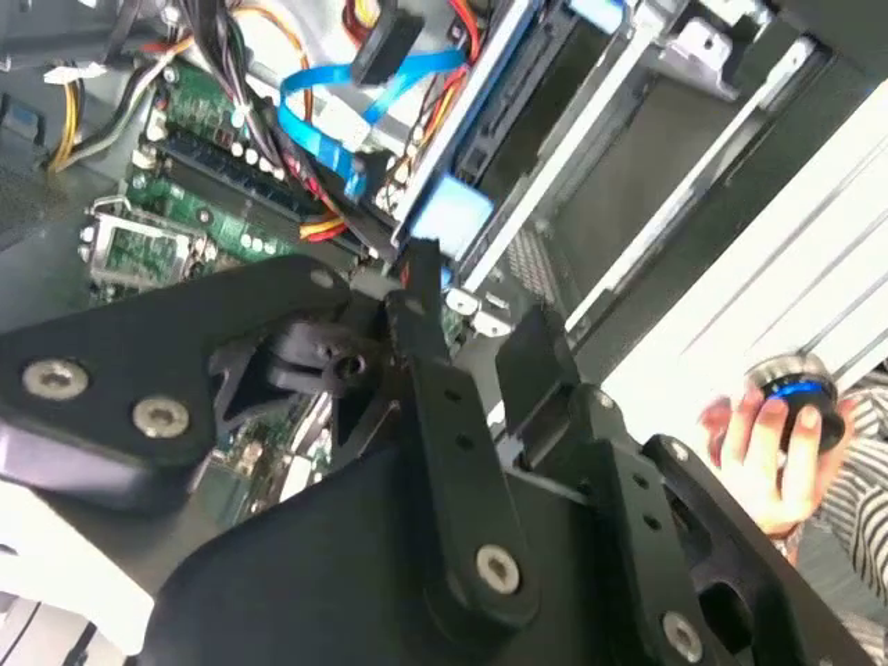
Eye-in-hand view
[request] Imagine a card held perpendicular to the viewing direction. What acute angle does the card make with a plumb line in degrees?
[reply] Around 59 deg.
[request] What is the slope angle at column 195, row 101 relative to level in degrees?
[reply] Around 4 deg.
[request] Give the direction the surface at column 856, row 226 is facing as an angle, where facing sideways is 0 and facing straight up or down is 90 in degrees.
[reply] Around 90 deg.
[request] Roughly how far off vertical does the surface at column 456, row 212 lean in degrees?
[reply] Around 83 deg.
